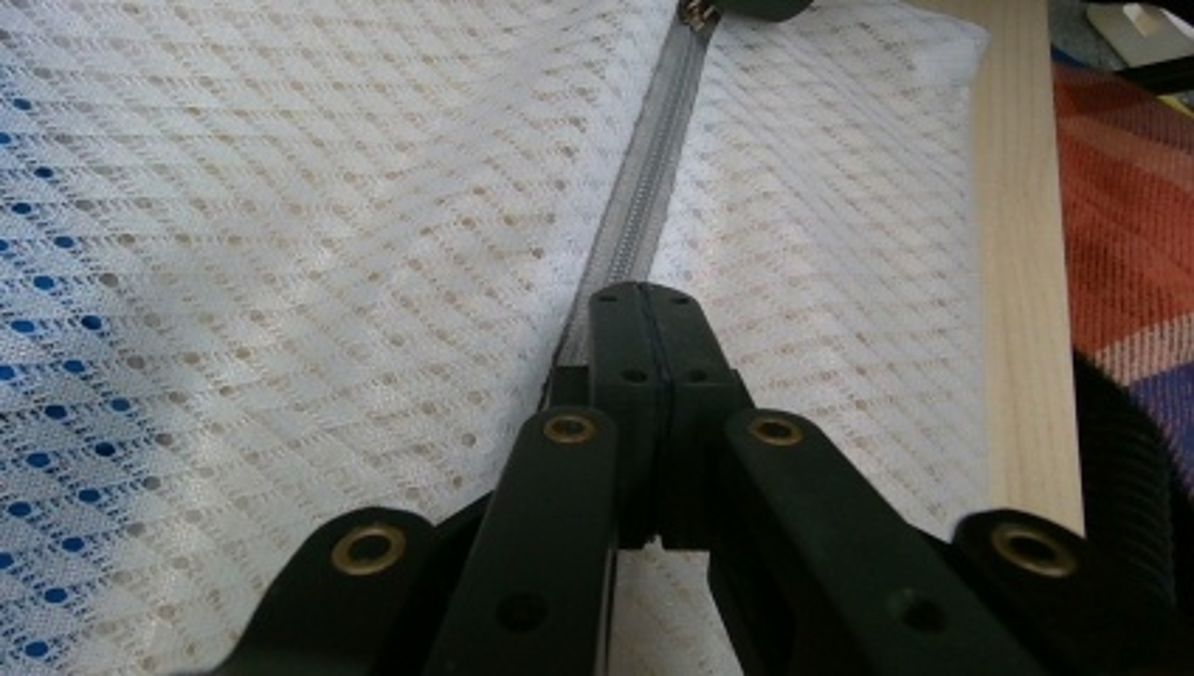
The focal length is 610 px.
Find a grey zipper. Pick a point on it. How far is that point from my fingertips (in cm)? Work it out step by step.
Where the fingertips would meet: at (651, 349), depth ≈ 11.2 cm
Grey zipper: at (620, 254), depth ≈ 11.6 cm
Forward = object depth - fingertip depth = 11.6 - 11.2 = 0.4 cm
Right of the fingertips ≈ -0.5 cm
Down from the fingertips ≈ -1.8 cm
Straight-line distance = √(forward² + right² + down²) = √(0.4² + (-0.5)² + (-1.8)²) = 1.9 cm
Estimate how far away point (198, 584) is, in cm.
9.4
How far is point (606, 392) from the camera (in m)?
0.075
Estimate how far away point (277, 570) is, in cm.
9.7
